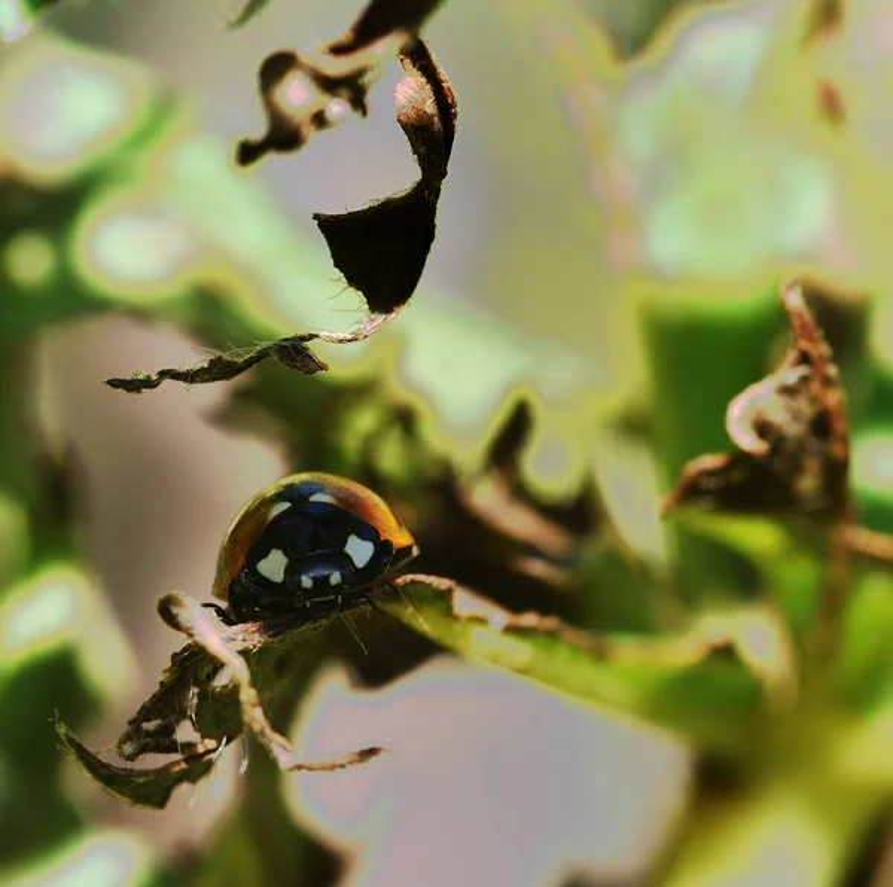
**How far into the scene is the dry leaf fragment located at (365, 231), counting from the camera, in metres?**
0.049 m

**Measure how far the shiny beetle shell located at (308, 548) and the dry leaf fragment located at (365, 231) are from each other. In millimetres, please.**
9 mm

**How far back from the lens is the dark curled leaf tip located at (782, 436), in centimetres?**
6.0 cm

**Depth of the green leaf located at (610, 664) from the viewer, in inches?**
2.6 in

